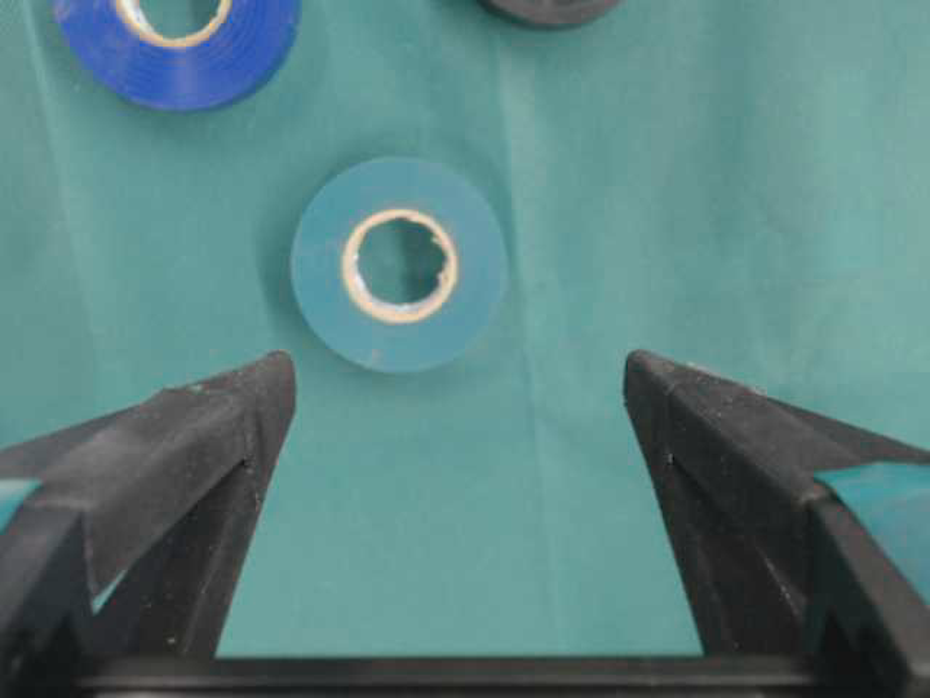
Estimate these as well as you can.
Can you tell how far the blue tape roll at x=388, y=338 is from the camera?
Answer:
Roughly 31.2 centimetres
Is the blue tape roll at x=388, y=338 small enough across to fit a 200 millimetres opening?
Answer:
Yes
